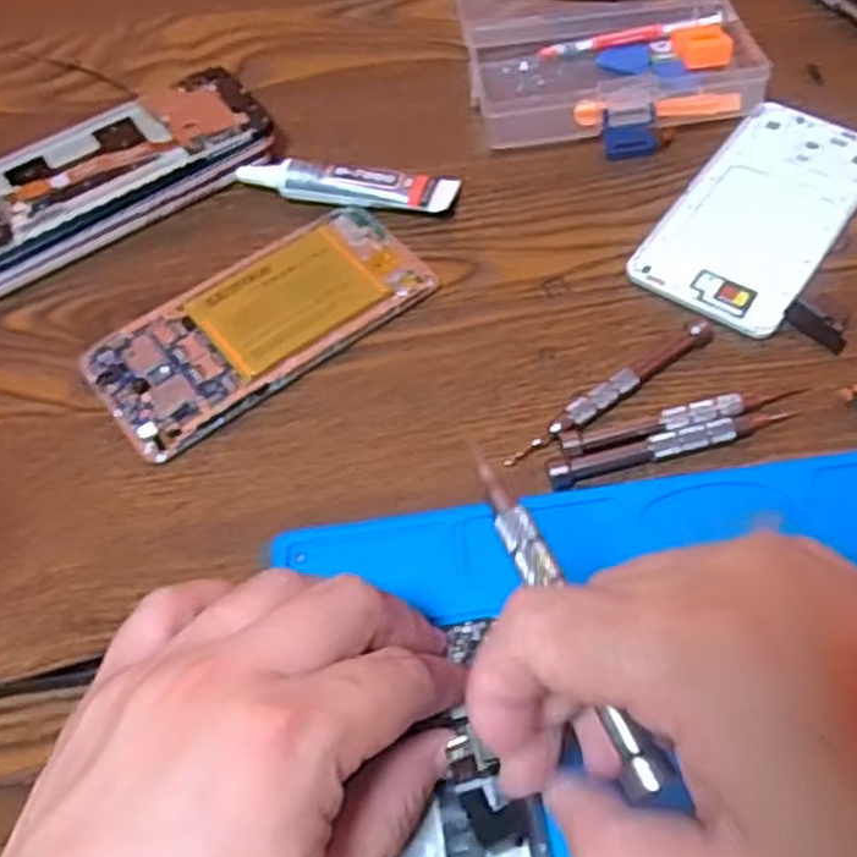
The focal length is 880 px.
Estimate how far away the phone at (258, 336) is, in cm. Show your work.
Edges: (111, 416), (392, 236)
Actual size across the view ≈ 14.5 cm
Size in the image = sqrt((392 - 111)^2 + (416 - 236)^2) = 334 px
Distance = focal length * actual size / size in the image = 880 * 14.5 / 334 = 38.2 cm
